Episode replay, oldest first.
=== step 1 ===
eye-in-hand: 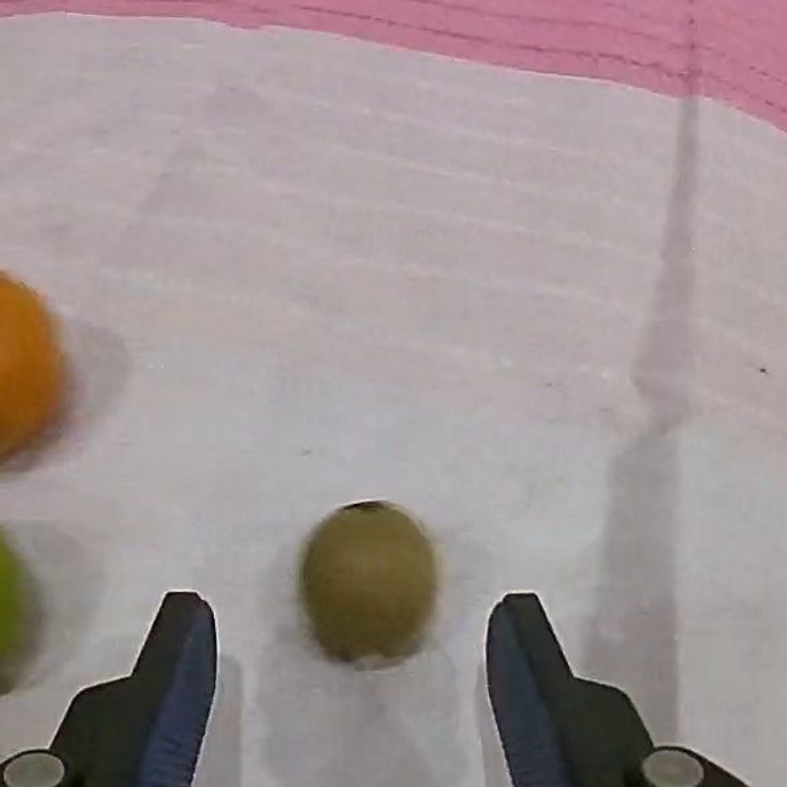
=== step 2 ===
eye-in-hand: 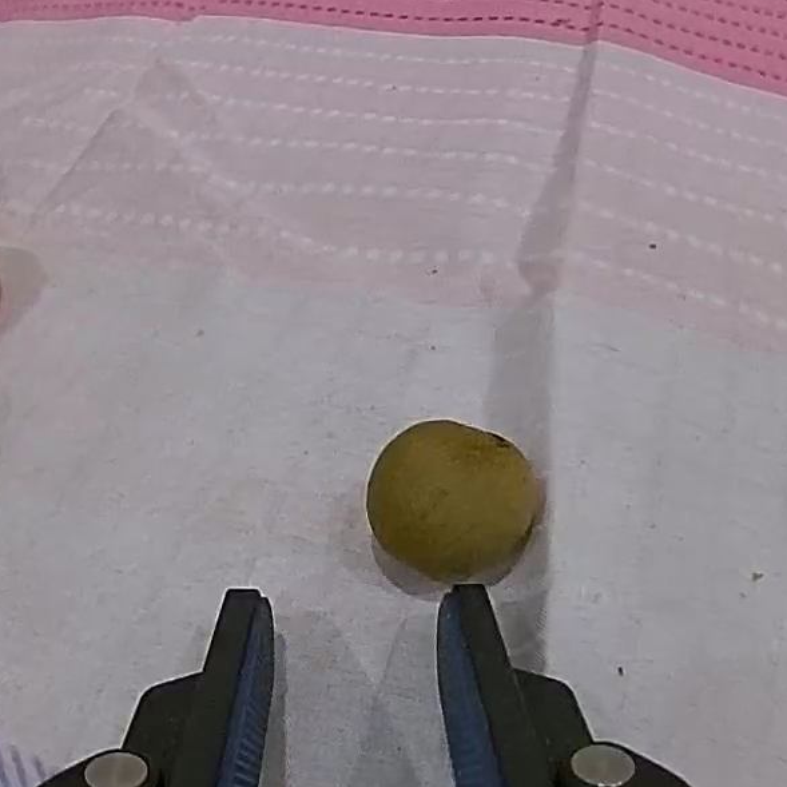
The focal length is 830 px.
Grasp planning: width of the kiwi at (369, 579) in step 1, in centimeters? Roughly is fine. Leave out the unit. 2
